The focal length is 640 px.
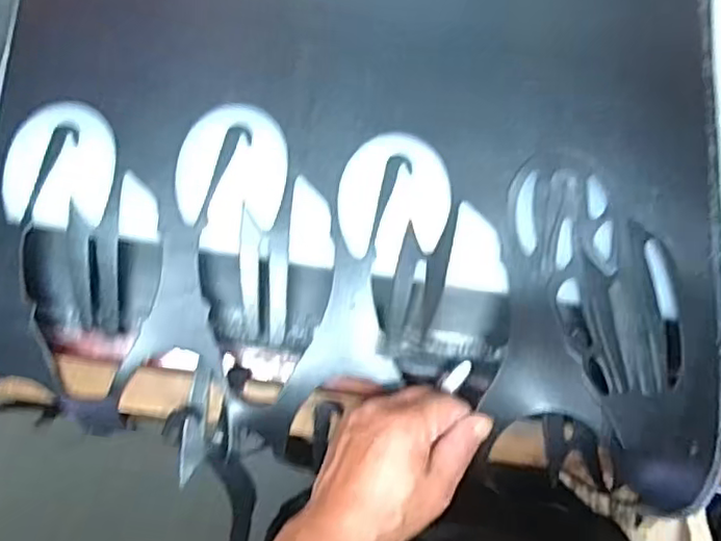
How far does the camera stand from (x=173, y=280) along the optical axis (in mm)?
483

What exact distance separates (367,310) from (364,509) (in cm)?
13.8

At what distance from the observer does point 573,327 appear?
0.481 metres

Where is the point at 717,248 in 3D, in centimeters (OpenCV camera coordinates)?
(27.0, -2.0, 49.0)

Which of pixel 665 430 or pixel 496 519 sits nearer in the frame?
pixel 665 430

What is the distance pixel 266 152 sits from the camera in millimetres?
493

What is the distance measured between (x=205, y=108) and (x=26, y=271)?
18.4 cm

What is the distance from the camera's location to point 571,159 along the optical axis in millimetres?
493

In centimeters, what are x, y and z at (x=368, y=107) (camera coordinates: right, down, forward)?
(0.7, -13.1, 49.3)

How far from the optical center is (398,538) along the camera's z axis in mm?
417

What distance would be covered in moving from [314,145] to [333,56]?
7.4 centimetres

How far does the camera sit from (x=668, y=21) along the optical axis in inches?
19.73

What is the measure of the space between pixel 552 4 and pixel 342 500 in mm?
400

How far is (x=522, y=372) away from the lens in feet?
1.540

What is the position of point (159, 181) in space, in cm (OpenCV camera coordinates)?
(-15.7, -7.1, 48.9)

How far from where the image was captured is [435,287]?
0.480m

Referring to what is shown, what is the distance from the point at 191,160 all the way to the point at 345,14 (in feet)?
0.560

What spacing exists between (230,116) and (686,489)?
437 millimetres

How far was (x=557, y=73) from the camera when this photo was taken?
1.617 ft
